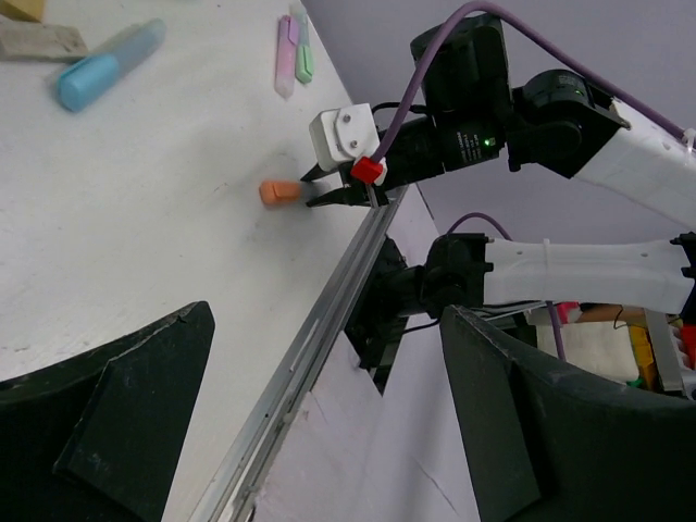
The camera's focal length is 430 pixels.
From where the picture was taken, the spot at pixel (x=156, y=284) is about 30.6 centimeters away.
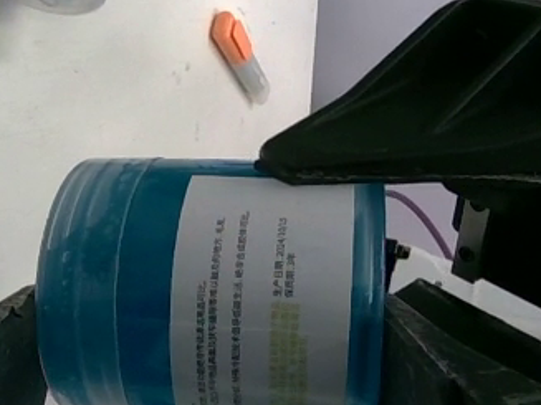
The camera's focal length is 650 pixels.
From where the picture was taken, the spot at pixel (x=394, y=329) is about 12.1 centimeters away.
